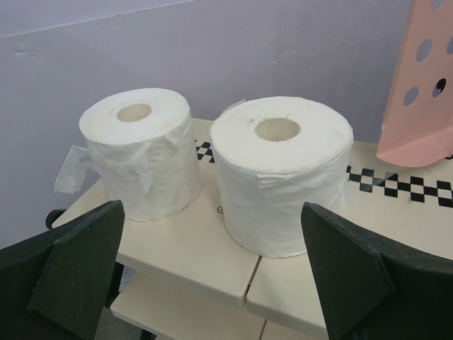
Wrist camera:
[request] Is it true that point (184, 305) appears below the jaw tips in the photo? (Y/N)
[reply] Y.
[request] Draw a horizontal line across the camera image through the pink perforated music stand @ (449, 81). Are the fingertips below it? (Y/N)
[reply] Y.
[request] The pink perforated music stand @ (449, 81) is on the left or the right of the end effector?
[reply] right
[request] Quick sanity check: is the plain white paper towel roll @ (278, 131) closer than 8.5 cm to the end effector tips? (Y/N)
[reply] N.
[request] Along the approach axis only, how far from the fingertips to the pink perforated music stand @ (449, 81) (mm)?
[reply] 193
